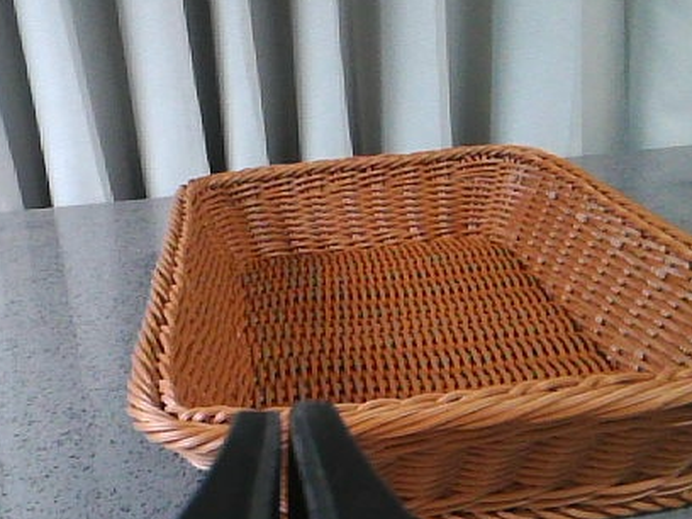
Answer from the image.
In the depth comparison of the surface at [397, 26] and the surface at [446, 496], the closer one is the surface at [446, 496].
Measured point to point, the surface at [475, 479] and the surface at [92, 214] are 0.505 m apart.
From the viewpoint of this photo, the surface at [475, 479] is 0.286 m away.
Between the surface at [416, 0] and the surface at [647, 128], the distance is 0.251 m.
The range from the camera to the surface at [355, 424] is 0.248 m.
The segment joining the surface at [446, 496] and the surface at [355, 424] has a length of 0.062 m.
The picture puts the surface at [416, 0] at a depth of 0.734 m.
